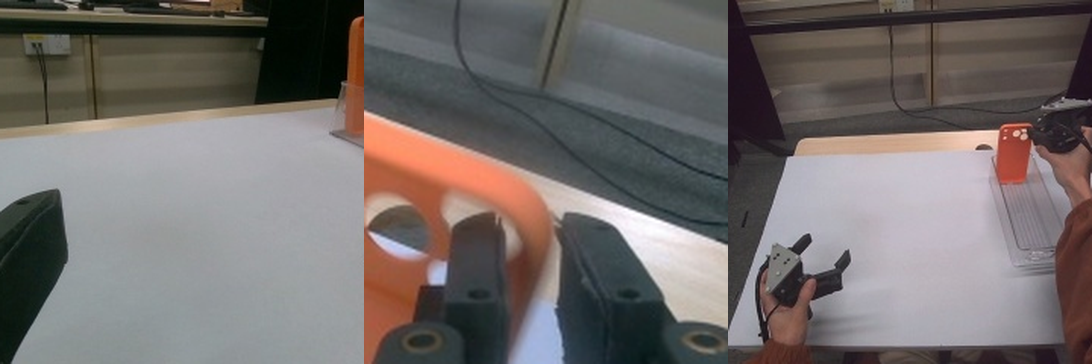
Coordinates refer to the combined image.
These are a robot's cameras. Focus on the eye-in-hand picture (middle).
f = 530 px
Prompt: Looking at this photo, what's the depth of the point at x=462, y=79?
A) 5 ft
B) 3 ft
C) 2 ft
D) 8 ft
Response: A

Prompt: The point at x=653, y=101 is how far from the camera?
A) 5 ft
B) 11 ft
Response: A

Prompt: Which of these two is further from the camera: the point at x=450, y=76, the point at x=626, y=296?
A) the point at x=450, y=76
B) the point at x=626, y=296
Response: A

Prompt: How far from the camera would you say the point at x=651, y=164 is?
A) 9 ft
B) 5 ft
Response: B

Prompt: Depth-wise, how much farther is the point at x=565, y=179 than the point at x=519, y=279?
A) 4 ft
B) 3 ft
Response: A

